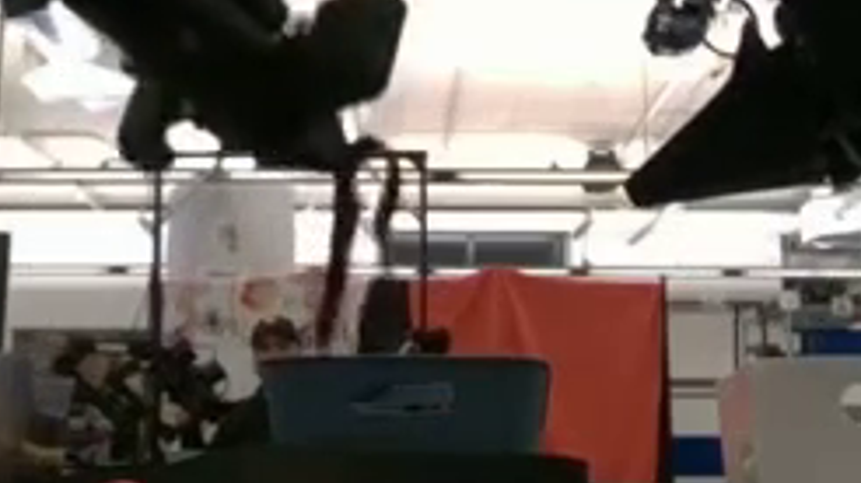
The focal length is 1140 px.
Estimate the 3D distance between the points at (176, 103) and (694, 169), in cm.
29.8
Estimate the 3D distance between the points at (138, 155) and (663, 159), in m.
0.30
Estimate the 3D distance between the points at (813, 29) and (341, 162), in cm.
31.3
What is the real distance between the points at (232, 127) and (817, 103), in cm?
30.3
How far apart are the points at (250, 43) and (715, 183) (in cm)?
24.1
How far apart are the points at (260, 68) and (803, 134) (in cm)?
26.9
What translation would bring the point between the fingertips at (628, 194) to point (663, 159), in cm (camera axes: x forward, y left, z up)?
-1.5, -1.0, 1.2
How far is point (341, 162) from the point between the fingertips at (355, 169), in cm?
2.5
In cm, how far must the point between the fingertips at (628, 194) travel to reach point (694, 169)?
3.1
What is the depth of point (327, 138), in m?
0.61
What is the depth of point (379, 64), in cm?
52.8
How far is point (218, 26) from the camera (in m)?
0.55
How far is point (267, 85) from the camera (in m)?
0.57
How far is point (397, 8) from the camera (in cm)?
54.2
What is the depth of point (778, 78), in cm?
40.8
